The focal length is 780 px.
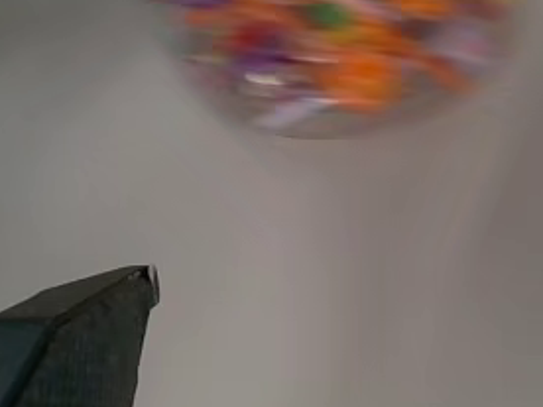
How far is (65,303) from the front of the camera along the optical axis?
3.23 inches

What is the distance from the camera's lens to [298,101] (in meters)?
0.25

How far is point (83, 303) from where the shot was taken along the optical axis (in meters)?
0.08

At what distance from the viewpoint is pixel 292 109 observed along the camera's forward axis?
25.7 centimetres

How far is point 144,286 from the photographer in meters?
0.10
